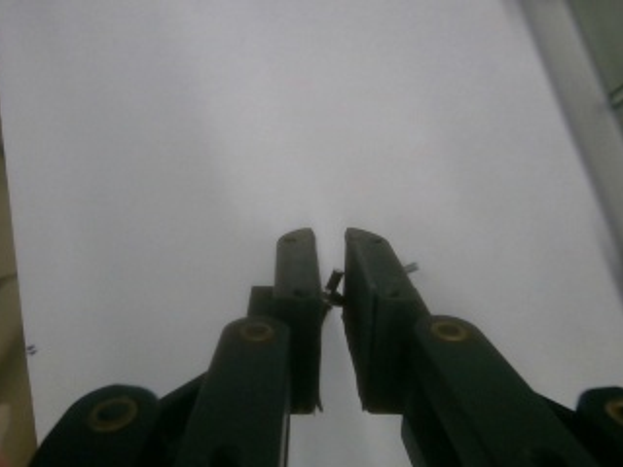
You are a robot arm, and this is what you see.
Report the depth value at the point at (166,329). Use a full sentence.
The range from the camera to the point at (166,329) is 11.7 cm.
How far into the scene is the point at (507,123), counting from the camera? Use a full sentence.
Judging by eye, the point at (507,123) is 14.4 cm from the camera.
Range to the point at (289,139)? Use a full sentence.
Judging by eye, the point at (289,139) is 14.3 cm from the camera.
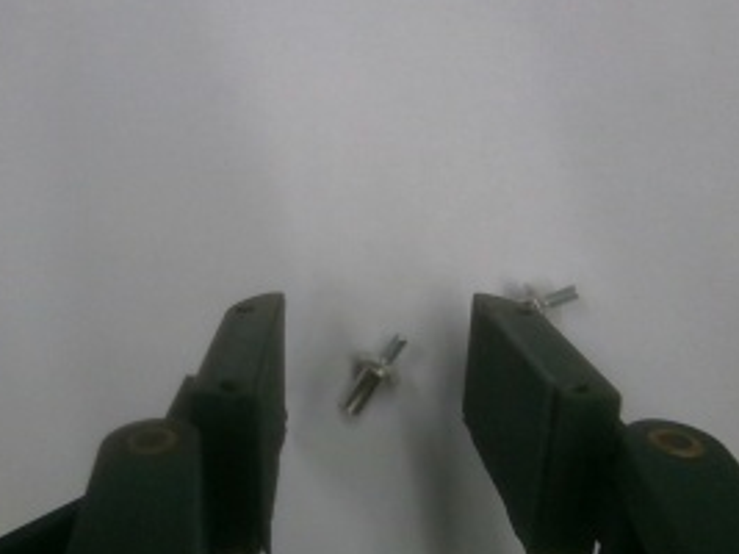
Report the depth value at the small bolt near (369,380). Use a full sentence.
The range from the camera to the small bolt near (369,380) is 11.6 cm.
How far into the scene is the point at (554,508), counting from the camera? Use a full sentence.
Judging by eye, the point at (554,508) is 7.2 cm from the camera.
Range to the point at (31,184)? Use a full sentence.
Judging by eye, the point at (31,184) is 12.3 cm from the camera.
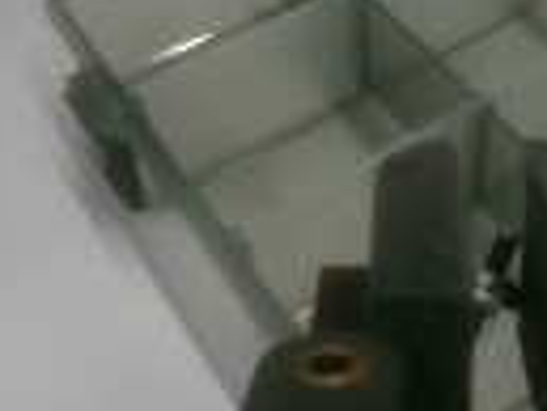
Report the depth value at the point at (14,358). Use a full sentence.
The range from the camera to the point at (14,358) is 22.4 cm.
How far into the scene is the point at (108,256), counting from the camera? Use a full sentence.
Judging by eye, the point at (108,256) is 23.7 cm from the camera.
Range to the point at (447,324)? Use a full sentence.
Judging by eye, the point at (447,324) is 7.7 cm from the camera.
